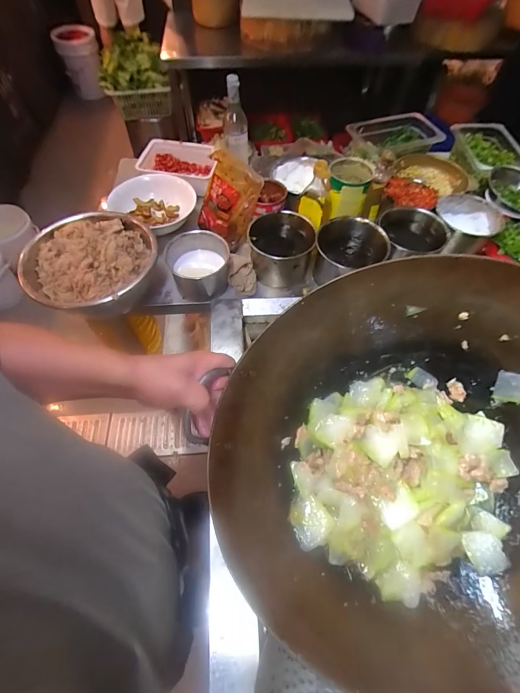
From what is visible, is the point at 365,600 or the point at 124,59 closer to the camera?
the point at 365,600

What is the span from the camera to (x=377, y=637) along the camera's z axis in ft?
1.33

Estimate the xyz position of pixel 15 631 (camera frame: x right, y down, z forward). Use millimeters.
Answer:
(-138, 161, 184)

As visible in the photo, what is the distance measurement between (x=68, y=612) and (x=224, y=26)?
1788 mm

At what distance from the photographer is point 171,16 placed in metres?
1.36

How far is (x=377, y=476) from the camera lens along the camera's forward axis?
1.441ft

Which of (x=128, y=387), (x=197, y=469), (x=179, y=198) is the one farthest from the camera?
(x=197, y=469)

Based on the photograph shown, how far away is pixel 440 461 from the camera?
43.8 cm

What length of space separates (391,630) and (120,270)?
0.71 metres

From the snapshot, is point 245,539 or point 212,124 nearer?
point 245,539

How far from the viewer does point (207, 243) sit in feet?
2.43

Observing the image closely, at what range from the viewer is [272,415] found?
44.8cm

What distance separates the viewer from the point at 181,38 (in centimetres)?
147.0

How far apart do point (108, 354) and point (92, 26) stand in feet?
7.85

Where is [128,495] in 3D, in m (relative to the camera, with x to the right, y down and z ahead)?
(-0.137, 0.156, 0.342)

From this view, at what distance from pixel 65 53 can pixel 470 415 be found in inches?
105.06

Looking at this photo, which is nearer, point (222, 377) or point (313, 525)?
point (222, 377)

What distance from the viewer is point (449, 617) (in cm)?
41.1

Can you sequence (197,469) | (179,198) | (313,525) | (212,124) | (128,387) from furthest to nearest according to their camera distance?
1. (212,124)
2. (197,469)
3. (179,198)
4. (313,525)
5. (128,387)

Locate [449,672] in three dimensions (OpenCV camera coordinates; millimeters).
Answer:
(218, 375, 376)

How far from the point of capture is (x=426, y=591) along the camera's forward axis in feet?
1.41

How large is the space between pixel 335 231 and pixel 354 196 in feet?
0.27

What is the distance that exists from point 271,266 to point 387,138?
607 mm
